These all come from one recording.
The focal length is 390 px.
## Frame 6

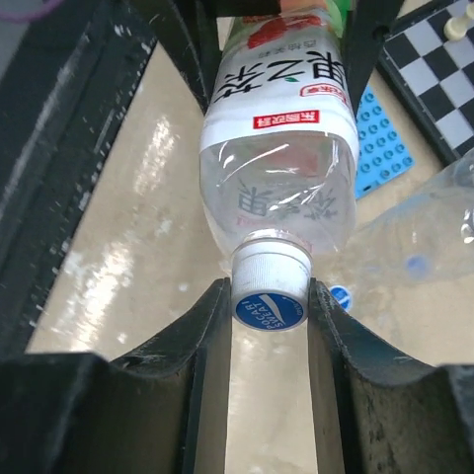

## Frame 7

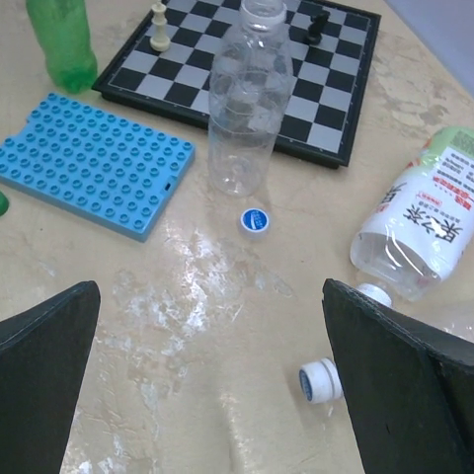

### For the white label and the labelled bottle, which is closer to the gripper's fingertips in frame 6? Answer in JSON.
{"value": "labelled bottle"}

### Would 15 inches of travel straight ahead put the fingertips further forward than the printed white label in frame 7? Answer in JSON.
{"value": true}

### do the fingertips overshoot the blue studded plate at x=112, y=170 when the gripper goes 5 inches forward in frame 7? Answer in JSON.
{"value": false}

